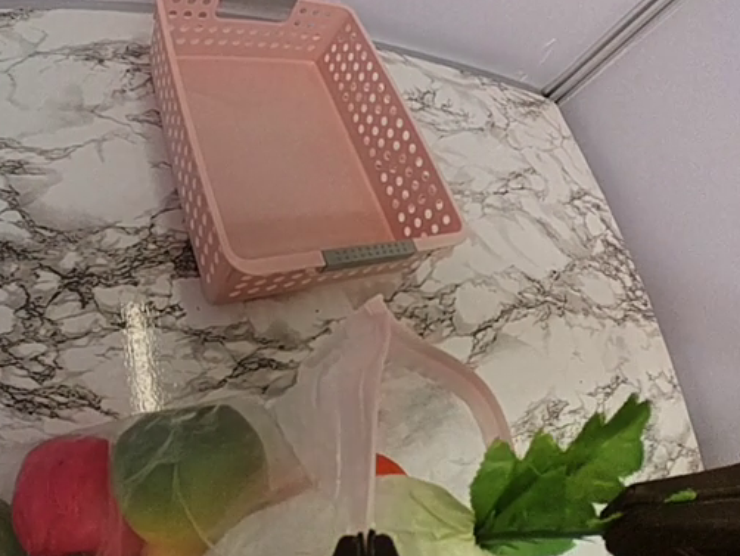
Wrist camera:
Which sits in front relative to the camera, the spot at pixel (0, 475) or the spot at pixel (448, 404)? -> the spot at pixel (0, 475)
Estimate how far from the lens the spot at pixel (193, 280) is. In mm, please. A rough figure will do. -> 357 mm
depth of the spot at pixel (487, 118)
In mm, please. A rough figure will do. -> 670 mm
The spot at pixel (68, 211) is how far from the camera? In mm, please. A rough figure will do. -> 327 mm
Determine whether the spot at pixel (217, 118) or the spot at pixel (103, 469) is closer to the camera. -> the spot at pixel (103, 469)
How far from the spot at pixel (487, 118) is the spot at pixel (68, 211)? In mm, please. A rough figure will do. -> 549 mm
